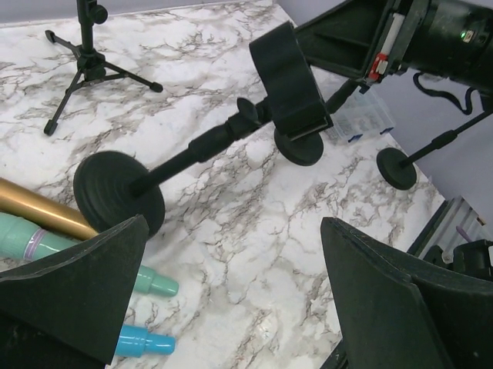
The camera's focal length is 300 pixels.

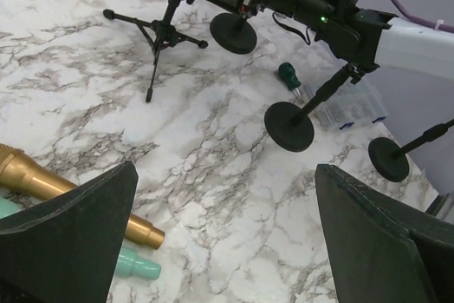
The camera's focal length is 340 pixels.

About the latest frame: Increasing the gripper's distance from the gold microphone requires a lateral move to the right.
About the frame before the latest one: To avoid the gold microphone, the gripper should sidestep right.
